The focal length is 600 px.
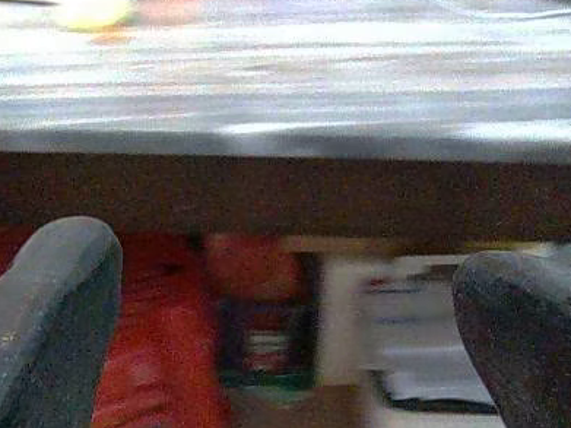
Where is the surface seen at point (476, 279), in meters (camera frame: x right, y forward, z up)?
(0.032, 0.101, -0.011)

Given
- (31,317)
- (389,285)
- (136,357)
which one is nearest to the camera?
(31,317)

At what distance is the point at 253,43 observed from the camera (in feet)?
1.70

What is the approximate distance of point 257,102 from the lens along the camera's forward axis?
388 millimetres

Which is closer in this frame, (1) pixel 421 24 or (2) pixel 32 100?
(2) pixel 32 100

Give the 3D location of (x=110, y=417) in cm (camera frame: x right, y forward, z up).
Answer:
(-17.0, 56.6, -19.7)

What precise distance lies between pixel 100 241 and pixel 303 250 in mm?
903

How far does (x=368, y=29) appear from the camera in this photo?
1.867ft

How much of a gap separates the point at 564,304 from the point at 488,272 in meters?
0.02

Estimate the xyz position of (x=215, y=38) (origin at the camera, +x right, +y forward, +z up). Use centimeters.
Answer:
(-6.2, 52.7, 15.5)

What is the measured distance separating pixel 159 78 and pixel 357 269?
612mm

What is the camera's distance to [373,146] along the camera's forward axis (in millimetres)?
359

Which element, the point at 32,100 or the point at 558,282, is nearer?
the point at 558,282

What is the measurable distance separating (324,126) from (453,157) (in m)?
0.08

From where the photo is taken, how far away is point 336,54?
490mm

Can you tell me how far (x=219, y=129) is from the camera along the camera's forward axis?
13.90 inches

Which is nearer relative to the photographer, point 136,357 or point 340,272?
point 136,357

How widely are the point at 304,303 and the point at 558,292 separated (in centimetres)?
98.6

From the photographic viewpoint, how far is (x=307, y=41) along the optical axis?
1.724 ft

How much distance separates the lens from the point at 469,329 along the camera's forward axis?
0.10 m

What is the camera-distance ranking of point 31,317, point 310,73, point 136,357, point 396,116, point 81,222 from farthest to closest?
point 136,357
point 310,73
point 396,116
point 81,222
point 31,317

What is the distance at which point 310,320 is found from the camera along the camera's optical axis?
3.488ft

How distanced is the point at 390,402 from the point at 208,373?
0.30 meters
